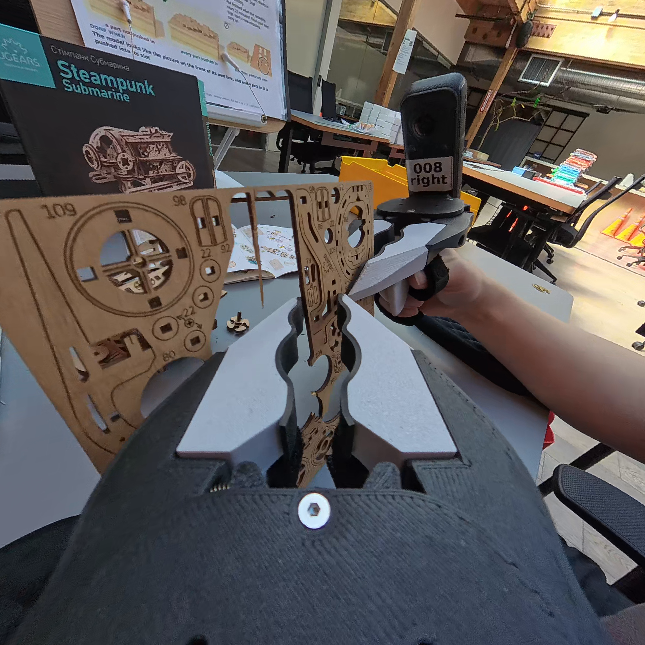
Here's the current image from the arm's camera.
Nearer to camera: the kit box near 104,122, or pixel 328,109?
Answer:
The kit box near 104,122 is nearer.
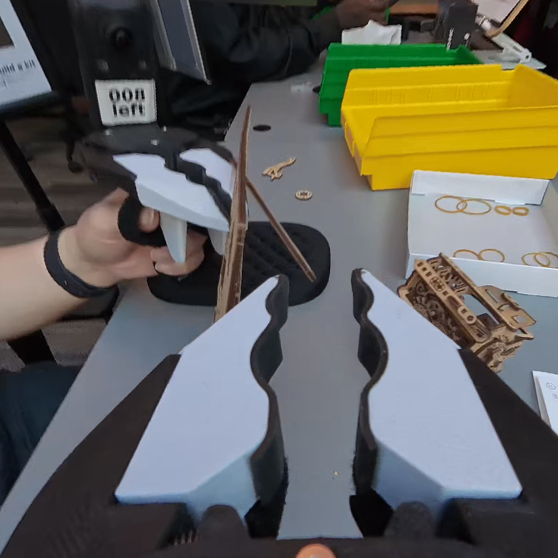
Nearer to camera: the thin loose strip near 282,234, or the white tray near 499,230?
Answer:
The thin loose strip is nearer.
